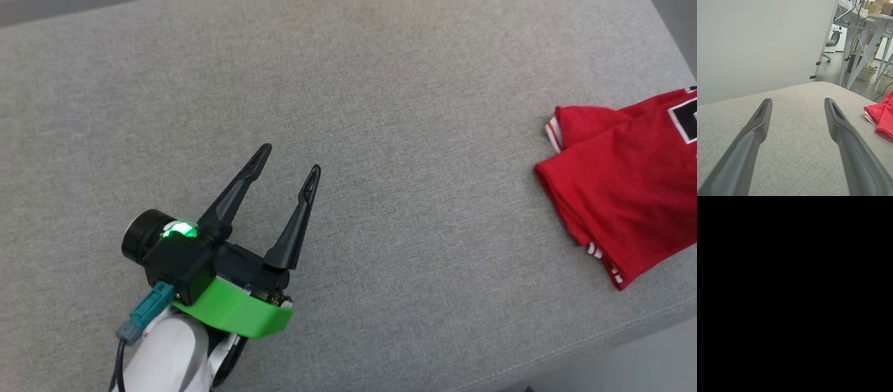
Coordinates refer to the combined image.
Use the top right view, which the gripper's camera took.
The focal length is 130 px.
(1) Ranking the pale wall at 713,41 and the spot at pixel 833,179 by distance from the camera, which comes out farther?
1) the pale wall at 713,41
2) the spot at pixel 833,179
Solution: 1)
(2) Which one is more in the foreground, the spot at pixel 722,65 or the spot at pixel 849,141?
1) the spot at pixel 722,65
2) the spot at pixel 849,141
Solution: 2)
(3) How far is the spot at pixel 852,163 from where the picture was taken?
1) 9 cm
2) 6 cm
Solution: 2)
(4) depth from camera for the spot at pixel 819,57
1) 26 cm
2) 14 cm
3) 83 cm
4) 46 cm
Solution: 3)
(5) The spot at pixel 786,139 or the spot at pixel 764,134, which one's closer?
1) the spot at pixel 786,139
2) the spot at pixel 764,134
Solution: 2)
